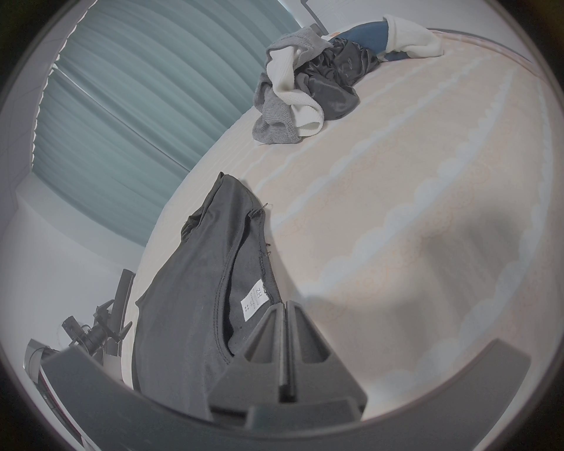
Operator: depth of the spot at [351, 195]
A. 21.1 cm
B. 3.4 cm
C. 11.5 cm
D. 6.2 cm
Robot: C
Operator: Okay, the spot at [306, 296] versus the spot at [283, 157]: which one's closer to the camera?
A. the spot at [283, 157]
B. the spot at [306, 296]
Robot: B
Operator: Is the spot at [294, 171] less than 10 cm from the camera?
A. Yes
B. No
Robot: B
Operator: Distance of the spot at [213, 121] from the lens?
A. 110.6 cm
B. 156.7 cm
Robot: A
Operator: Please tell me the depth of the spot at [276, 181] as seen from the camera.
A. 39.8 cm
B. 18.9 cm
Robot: B
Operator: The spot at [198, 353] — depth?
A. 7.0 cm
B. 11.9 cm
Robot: B
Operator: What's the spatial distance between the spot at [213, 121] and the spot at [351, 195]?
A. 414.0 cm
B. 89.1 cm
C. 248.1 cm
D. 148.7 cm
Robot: D
